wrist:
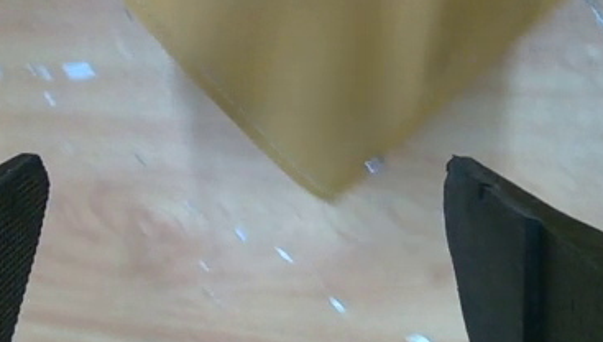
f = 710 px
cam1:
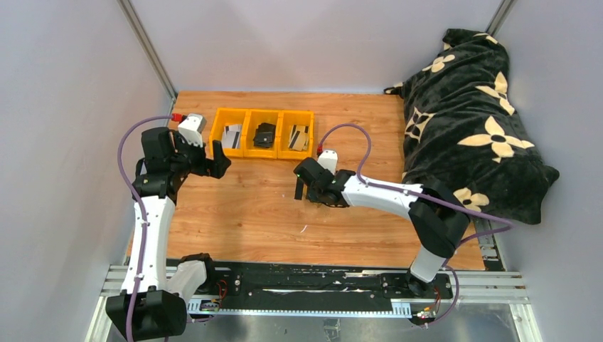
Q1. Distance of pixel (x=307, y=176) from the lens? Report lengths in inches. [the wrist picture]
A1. ~7.0 inches.

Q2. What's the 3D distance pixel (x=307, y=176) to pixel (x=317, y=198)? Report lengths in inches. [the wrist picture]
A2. ~0.3 inches.

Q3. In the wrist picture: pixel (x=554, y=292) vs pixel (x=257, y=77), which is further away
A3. Pixel (x=257, y=77).

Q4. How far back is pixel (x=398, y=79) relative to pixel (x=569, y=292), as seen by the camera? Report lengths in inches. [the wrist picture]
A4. ~2.8 inches.

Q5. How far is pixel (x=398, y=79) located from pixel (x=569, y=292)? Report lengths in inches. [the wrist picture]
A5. ~3.2 inches.

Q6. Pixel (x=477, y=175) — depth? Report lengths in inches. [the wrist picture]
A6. ~5.3 inches.

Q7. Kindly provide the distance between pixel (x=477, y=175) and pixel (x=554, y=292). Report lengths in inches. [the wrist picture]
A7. ~1.6 inches.

